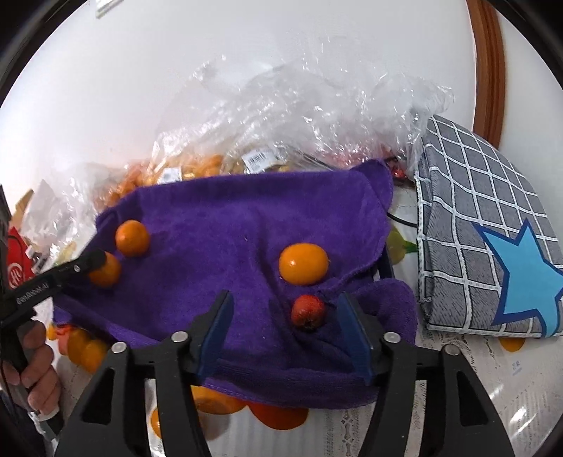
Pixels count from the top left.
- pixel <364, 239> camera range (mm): 170
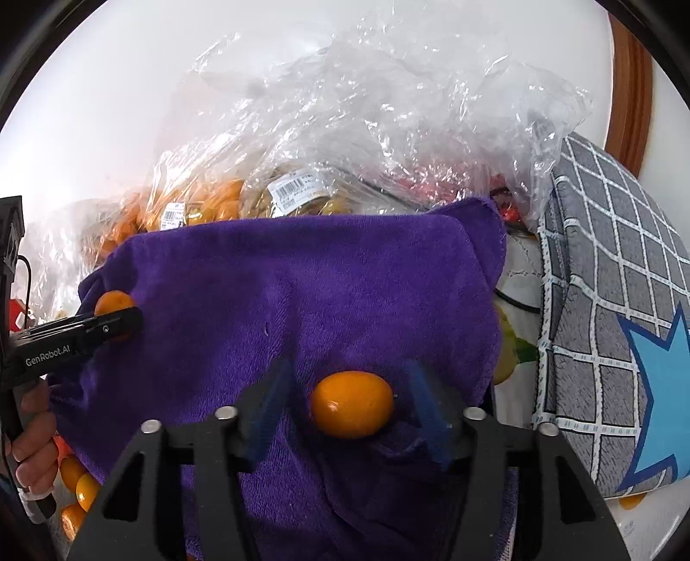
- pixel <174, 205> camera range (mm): 251
